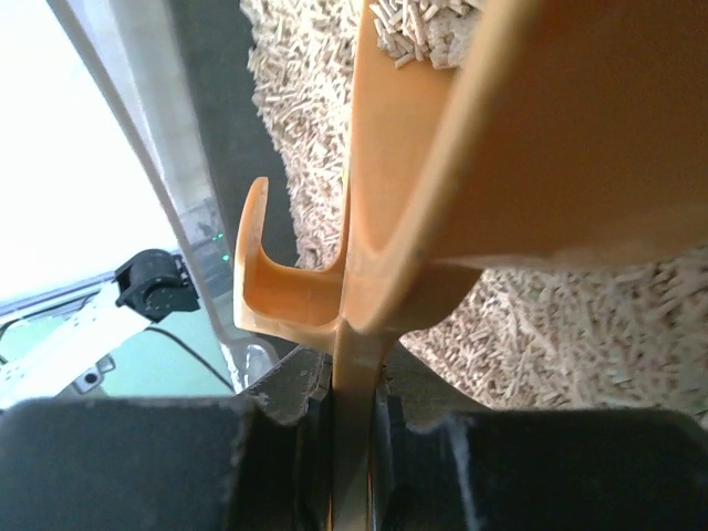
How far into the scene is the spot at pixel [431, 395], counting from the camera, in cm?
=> 8.6 cm
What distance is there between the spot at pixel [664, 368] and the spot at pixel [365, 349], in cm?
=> 6.3 cm
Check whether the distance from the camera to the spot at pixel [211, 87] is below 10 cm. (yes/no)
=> no
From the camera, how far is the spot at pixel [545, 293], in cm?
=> 11.7 cm
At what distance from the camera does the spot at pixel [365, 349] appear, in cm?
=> 8.6 cm
